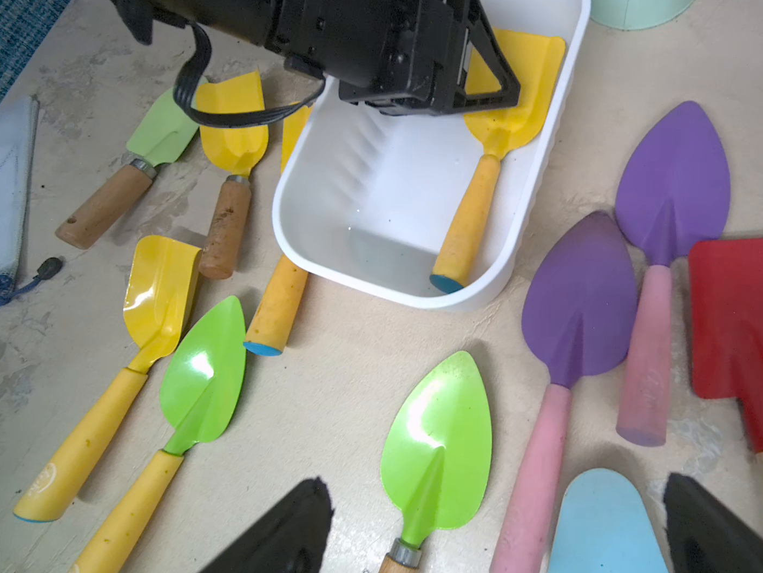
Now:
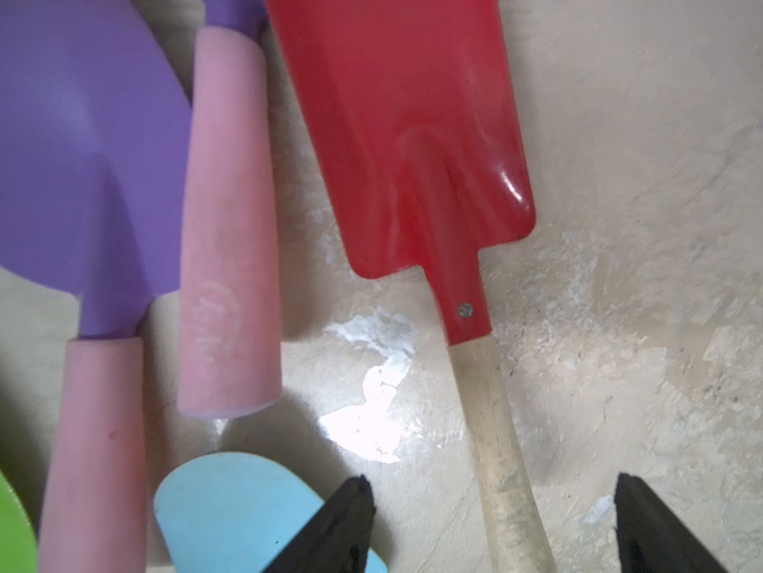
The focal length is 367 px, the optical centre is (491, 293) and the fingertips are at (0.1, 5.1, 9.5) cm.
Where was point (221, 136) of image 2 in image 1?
[657, 308]
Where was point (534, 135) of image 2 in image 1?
out of view
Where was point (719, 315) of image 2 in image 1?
out of view
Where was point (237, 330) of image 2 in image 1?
[661, 396]
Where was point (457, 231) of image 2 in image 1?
out of view
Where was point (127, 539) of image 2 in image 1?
[553, 503]
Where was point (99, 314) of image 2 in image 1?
[565, 375]
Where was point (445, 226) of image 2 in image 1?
[759, 377]
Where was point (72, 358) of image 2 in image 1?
[550, 391]
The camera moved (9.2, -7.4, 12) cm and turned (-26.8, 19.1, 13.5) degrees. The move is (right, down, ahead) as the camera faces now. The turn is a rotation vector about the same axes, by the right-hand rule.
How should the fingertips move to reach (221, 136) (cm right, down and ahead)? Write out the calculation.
In image 1: (657, 308)
Lens distortion: small
Without the rotation = (657, 308) rotated by (26.8, -19.1, -13.5) degrees = (512, 106)
Disparity in x = 512 - 221 = 291 px
Pixels from centre = 512 - 491 = 21 px
Depth = (focal length * move right - pixels from centre * move ahead) / disparity = (367 * 9.2 - 21 * 12) / 291 = (3376.4 - 252) / 291 = 3124.4 / 291 = 10.7 cm
Right of the camera ~ -7.9 cm
Down from the camera ~ -4.3 cm
Offset = (right, down, depth) - fingertips = (-7.9, -4.3, 10.7) - (0.1, 5.1, 9.5) = (-8.0, -9.4, 1.2) cm
Would closing now pinch that exact spot? no
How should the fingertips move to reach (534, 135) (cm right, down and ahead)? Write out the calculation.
In image 1: out of view, so can't triangulate
Estimated depth ~ 14.0 cm
Right of the camera ~ 1.6 cm
Down from the camera ~ -5.6 cm
Offset = (right, down, depth) - fingertips = (1.6, -5.6, 14.0) - (0.1, 5.1, 9.5) = (1.5, -10.7, 4.5) cm
Would closing now pinch that exact spot? no
